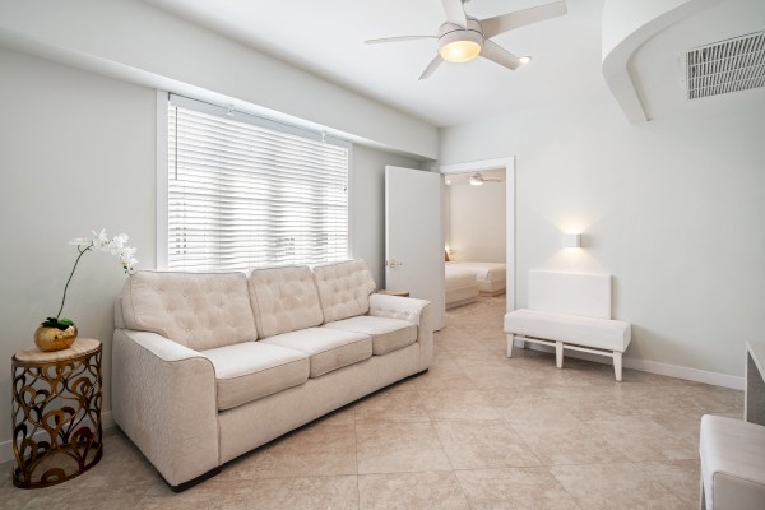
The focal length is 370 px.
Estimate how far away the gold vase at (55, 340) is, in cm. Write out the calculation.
Edges: (34, 338), (76, 338)
Physical span ≈ 22.1 cm
Span in the image = 76 - 34 = 42 px
Distance = focal length × physical span / span in the image = 370 × 22.1 / 42 = 194.7 cm
